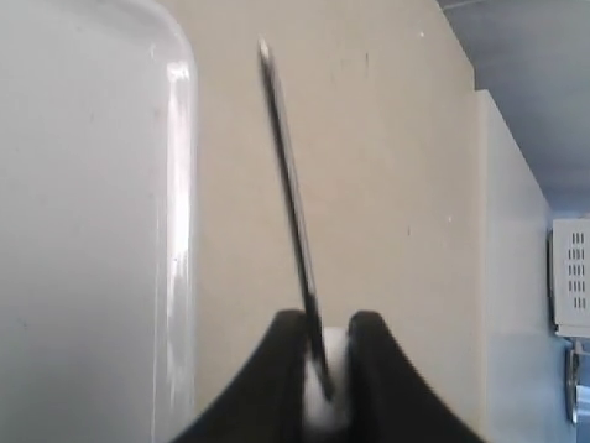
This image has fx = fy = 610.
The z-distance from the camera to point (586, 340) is 58.8 in.
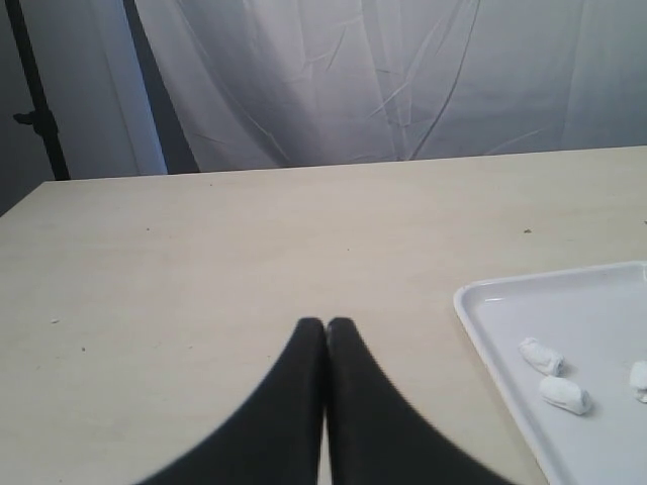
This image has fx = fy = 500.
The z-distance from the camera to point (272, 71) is 30.5 in.
